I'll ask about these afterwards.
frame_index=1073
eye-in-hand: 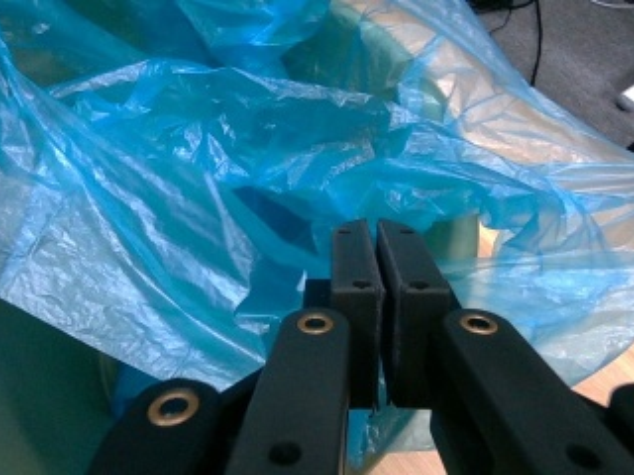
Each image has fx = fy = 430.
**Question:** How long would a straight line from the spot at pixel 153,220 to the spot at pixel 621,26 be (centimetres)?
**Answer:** 190.0 cm.

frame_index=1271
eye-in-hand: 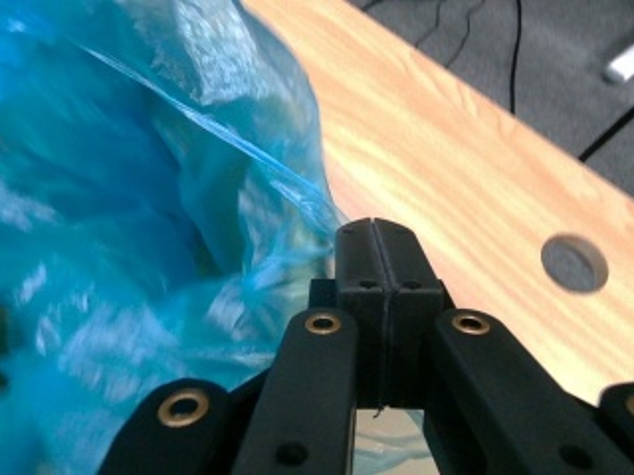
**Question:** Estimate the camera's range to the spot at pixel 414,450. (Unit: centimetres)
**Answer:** 25.8 cm.

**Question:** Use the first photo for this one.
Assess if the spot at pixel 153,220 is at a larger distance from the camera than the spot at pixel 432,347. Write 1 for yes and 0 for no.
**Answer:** 1

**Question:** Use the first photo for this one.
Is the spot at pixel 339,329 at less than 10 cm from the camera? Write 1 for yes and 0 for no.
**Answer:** 1

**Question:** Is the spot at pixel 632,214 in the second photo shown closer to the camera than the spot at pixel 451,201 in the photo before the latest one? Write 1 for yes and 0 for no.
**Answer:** 0

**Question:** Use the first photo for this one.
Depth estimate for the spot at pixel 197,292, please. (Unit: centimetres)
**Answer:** 13.1 cm.

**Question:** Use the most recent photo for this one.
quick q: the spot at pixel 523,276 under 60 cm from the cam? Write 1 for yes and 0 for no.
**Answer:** 1

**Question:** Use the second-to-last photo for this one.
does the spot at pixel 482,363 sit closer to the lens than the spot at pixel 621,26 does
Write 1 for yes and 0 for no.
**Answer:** 1

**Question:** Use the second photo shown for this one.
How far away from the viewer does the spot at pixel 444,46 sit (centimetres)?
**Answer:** 131.0 cm.

